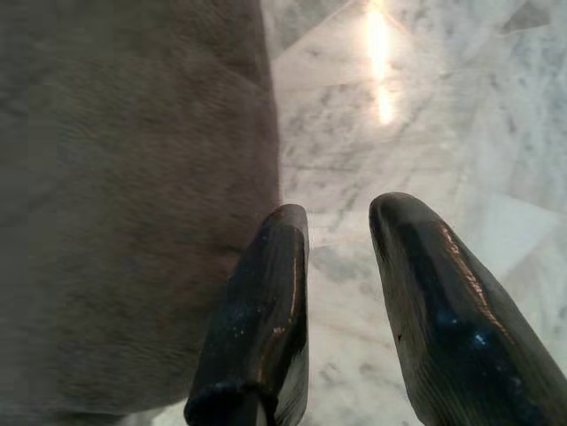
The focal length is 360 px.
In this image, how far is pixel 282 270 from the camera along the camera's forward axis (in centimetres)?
6.6

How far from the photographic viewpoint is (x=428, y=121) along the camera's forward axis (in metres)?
0.769

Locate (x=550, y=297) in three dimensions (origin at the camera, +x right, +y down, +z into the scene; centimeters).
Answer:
(60.4, 20.2, 80.7)

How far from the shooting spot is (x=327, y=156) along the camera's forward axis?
2.310ft

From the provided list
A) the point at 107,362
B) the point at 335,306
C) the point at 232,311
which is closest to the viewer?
the point at 232,311

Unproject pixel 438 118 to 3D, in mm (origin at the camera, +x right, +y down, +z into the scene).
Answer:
(338, -195, 776)

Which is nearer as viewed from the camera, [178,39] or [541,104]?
[178,39]

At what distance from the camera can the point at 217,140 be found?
11.2 centimetres

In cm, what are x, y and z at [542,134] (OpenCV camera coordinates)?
(61.2, -17.4, 84.3)

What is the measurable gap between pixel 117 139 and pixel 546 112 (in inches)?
40.38

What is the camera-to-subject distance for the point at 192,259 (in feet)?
0.330

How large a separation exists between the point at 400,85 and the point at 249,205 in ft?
2.448

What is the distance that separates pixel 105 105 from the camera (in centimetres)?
10.8

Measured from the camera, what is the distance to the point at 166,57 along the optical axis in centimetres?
10.7

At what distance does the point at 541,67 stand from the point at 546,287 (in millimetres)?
519

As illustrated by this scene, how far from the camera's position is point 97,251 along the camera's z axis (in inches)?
3.80

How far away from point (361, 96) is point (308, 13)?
0.202 metres

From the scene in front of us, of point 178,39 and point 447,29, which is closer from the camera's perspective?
point 178,39

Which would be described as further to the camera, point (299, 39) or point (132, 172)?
point (299, 39)

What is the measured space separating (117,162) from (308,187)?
59.5 centimetres

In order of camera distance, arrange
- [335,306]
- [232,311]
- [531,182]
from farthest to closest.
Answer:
[531,182] → [335,306] → [232,311]

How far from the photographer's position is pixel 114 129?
0.106 metres

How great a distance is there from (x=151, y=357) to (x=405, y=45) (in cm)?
84.3
